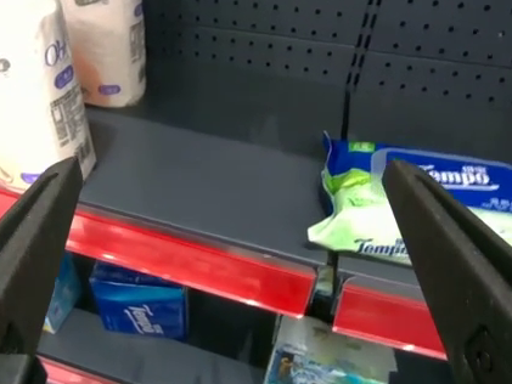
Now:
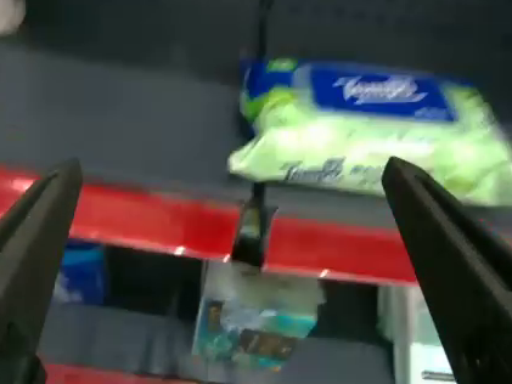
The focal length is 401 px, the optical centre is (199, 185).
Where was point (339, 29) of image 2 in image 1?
[425, 106]
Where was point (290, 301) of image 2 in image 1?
[360, 364]
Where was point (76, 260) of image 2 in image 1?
[160, 296]
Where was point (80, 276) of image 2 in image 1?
[164, 311]
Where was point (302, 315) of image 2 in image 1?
[372, 379]
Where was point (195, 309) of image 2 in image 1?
[266, 358]
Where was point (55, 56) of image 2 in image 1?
[167, 126]
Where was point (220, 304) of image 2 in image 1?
[291, 356]
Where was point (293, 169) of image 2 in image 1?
[366, 243]
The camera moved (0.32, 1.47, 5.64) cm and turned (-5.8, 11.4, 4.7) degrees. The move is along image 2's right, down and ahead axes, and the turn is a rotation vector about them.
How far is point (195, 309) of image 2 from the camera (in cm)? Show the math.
In image 1: (266, 358)
Lens distortion: small
Without the rotation = (266, 358) rotated by (5.8, -11.4, -4.7) degrees = (196, 307)
Parallax in y = 307 - 309 = -2 px, too small to triangulate
Depth by eye: about 65.3 cm
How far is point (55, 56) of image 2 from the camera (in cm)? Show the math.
In image 1: (167, 126)
Lens distortion: small
Without the rotation = (167, 126) rotated by (5.8, -11.4, -4.7) degrees = (76, 87)
Parallax in y = 87 - 56 = 31 px
Pixels from centre = 87 - 185 = -98 px
Depth = (focal length * move down - pixels from centre * move ahead) / parallax = (401 * 1.47 - (-98) * 5.64) / 31 = (589.47 - (-552.72)) / 31 = 1142.19 / 31 = 36.8 cm
